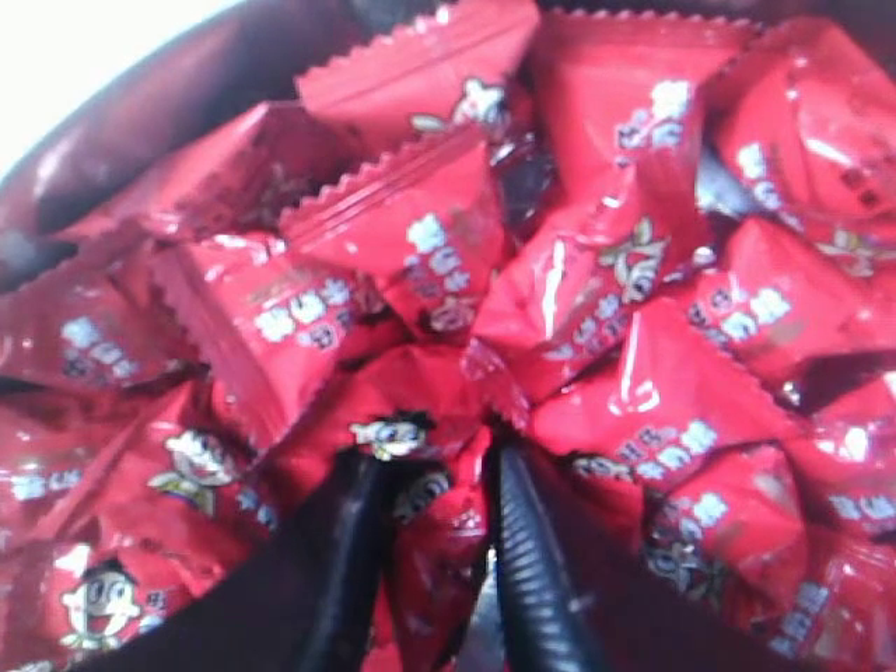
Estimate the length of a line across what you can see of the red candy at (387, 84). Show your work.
Physical size ≈ 2.8 cm
Endpoints: (302, 101), (521, 59)
Size in pixels = sqrt((521 - 302)^2 + (101 - 59)^2) = 223 px
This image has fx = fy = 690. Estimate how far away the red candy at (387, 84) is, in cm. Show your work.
Distance from the camera = focal length * physical size / size in pixels = 690 * 2.8 / 223 = 8.7 cm
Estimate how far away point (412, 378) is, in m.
0.103
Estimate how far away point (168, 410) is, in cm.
10.9
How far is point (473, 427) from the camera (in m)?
0.104
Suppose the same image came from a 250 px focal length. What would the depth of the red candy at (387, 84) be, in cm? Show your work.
Distance from the camera = focal length * physical size / size in pixels = 250 * 2.8 / 223 = 3.1 cm
